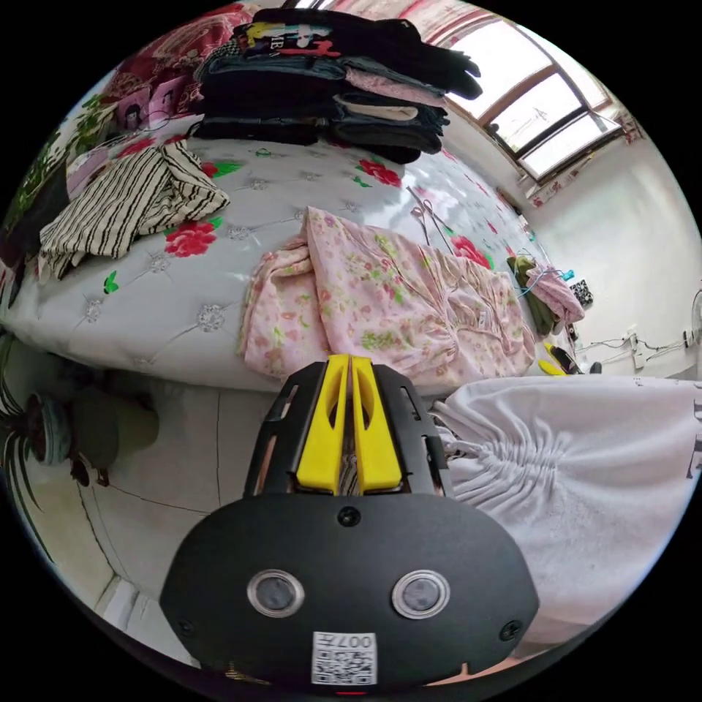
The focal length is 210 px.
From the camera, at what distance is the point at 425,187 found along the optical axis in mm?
550

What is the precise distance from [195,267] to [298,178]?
0.967 ft

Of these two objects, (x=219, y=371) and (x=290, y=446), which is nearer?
(x=290, y=446)

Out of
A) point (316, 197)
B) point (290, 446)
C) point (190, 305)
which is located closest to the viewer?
point (290, 446)

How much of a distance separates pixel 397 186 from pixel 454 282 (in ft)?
1.163

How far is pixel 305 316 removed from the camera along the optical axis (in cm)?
24.2

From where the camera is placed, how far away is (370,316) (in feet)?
0.931

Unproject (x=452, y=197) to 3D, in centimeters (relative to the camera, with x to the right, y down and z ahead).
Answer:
(40.1, -64.4, 62.8)

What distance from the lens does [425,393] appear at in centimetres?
33.7

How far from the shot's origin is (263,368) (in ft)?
0.698

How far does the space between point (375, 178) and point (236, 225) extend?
1.378 ft

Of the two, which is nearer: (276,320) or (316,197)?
(276,320)

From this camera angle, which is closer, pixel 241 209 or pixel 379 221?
pixel 241 209

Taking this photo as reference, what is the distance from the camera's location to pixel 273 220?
0.279 metres

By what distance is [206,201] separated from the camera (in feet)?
0.694

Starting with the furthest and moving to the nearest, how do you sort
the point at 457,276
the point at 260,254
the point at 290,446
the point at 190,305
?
the point at 457,276
the point at 260,254
the point at 190,305
the point at 290,446

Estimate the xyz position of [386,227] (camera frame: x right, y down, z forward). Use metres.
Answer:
(0.070, -0.276, 0.384)

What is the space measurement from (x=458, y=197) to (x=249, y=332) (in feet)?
3.269

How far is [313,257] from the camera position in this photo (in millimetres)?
252

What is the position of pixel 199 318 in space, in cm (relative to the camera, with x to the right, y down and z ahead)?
(-18.5, -4.6, 20.4)

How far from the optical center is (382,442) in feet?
0.241

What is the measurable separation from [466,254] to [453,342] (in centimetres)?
37.3
